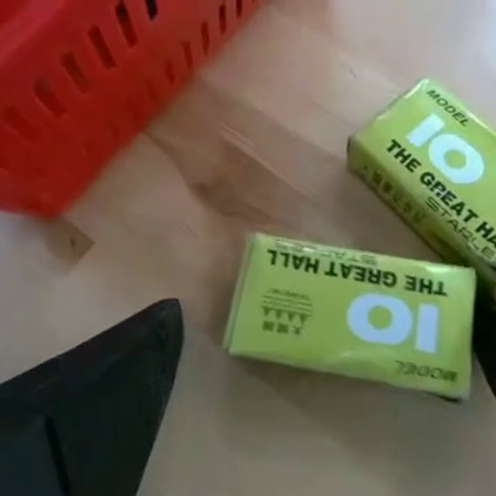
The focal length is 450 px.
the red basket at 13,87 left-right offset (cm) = 5.7 left
